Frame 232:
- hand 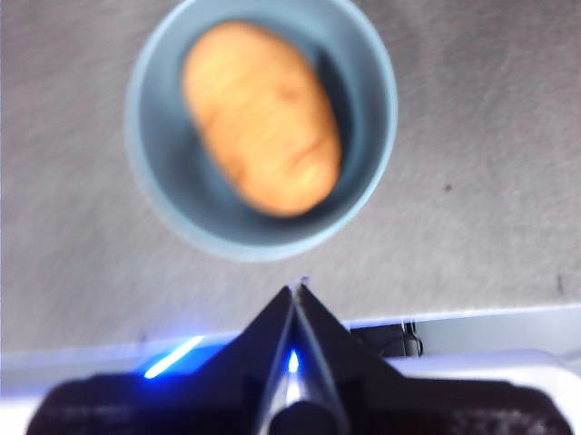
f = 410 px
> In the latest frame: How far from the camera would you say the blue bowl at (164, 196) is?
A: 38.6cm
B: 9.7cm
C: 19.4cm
C: 19.4cm
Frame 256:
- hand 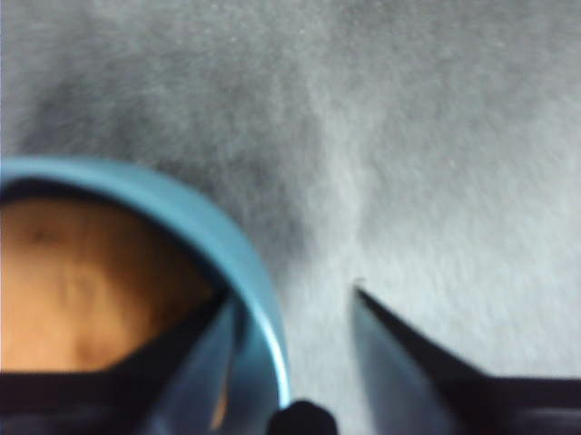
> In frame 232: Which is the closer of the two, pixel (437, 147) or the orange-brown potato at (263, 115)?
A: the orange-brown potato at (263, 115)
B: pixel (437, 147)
A: the orange-brown potato at (263, 115)
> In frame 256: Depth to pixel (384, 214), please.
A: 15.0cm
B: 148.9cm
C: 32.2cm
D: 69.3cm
A: 15.0cm
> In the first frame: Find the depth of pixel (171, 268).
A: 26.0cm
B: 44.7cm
A: 26.0cm
